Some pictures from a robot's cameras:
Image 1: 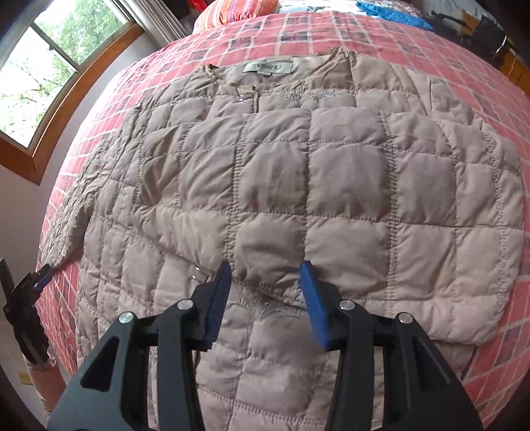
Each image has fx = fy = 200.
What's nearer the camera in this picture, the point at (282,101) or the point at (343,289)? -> the point at (343,289)
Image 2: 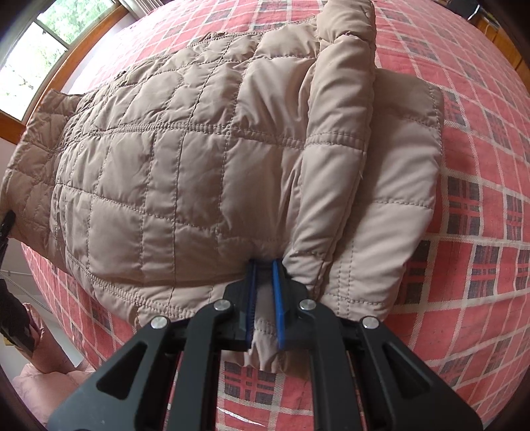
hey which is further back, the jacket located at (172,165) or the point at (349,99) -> the jacket located at (172,165)
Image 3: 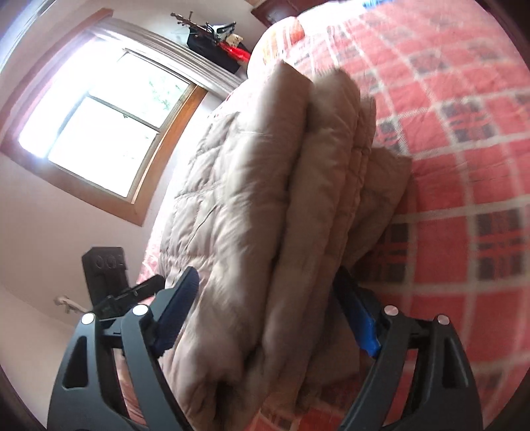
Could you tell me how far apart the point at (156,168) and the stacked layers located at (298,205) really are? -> approximately 1698 millimeters
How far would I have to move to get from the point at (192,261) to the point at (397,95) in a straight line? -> approximately 237 millimeters
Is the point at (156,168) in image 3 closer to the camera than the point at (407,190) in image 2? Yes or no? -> no
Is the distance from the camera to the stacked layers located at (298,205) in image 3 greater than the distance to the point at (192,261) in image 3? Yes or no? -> no
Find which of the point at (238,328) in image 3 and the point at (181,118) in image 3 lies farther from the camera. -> the point at (181,118) in image 3
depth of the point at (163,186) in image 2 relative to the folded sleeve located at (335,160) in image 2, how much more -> approximately 21 millimeters
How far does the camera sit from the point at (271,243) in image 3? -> approximately 86 millimeters
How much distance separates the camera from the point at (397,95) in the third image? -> approximately 139 millimeters
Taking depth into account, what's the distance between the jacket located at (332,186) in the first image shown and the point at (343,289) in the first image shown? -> approximately 66 millimeters
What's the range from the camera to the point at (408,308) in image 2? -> approximately 107 millimeters
